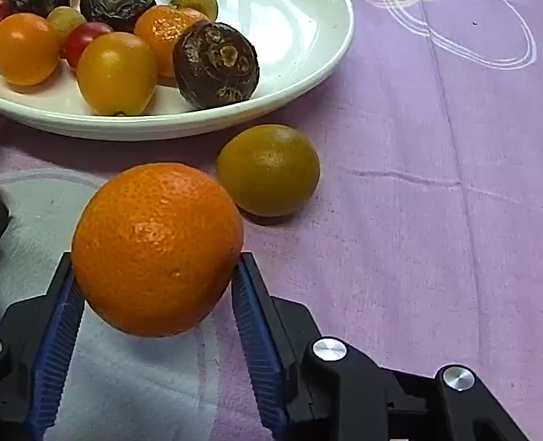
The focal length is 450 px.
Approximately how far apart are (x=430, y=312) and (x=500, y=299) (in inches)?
1.59

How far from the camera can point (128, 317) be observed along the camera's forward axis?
0.330ft

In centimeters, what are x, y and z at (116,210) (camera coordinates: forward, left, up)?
(9.9, 3.5, 0.2)

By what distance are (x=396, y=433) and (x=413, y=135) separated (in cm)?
18.9

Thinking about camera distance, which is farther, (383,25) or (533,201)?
(383,25)

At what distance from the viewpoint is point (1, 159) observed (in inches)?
7.01

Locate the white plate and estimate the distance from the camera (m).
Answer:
(302, 86), 0.187 m

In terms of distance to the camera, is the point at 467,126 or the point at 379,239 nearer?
the point at 379,239

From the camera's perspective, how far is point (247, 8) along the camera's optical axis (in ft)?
0.888

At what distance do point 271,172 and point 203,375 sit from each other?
0.257 feet

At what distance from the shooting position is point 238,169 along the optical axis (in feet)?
0.572

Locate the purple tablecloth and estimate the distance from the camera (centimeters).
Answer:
(483, 166), 23.4 centimeters

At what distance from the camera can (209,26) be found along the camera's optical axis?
18.4 cm

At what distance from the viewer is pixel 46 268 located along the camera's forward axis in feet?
0.514

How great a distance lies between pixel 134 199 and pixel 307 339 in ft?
0.164

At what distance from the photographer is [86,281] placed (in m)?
0.100

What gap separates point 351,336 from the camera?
6.59 inches

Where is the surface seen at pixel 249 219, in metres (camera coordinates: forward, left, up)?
(0.189, 0.009, 0.000)

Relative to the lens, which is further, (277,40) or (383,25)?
(383,25)
